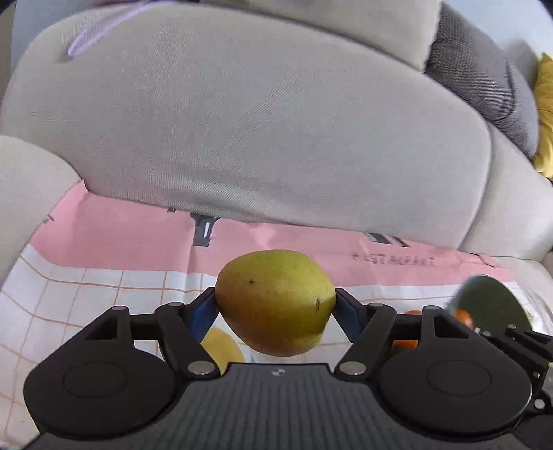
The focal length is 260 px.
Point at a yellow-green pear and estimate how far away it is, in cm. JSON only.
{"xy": [275, 302], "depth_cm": 11.2}
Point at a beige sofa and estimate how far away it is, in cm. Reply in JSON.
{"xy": [241, 121], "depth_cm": 30.2}
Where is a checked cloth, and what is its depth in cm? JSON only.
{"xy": [86, 294], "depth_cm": 19.7}
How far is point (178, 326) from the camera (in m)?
0.08
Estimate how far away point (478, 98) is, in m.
0.38
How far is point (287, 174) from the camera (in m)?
0.34
